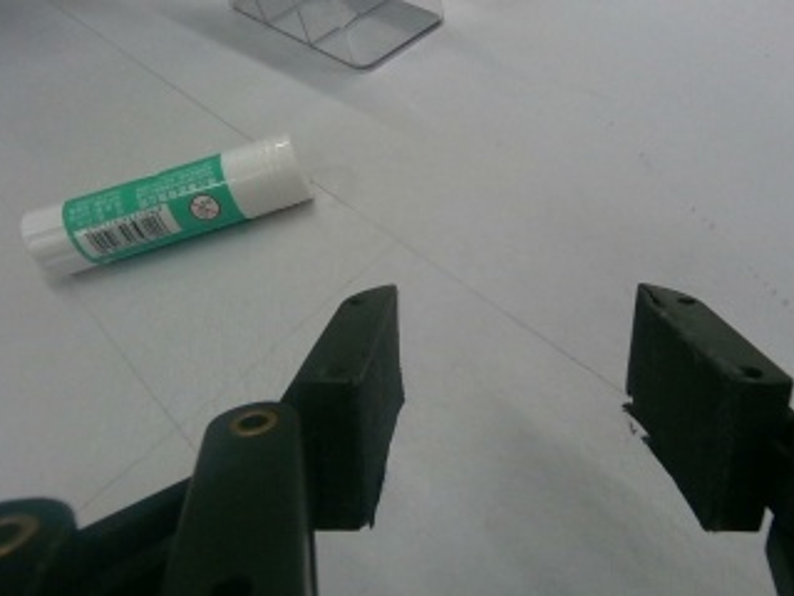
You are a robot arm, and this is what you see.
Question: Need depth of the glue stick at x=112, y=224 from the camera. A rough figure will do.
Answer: I'd estimate 18 centimeters.

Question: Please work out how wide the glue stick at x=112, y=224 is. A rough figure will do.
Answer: Maybe 2 centimeters.

